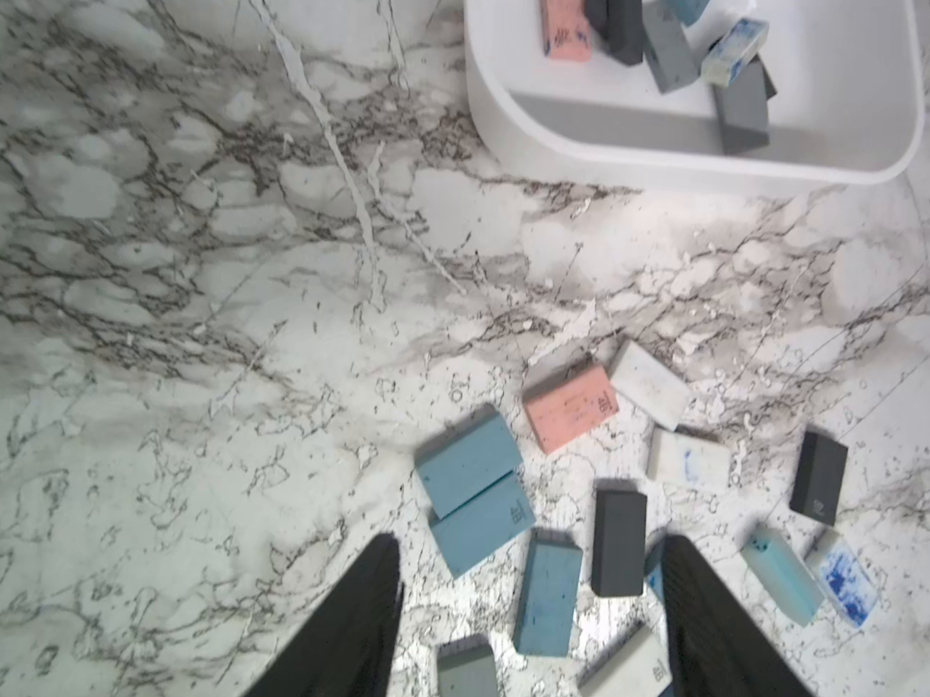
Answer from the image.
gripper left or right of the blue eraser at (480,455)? right
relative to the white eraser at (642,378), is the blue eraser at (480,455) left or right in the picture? left
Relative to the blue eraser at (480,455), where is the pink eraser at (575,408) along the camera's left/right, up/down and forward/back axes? right 0.044 m / up 0.016 m / forward 0.015 m
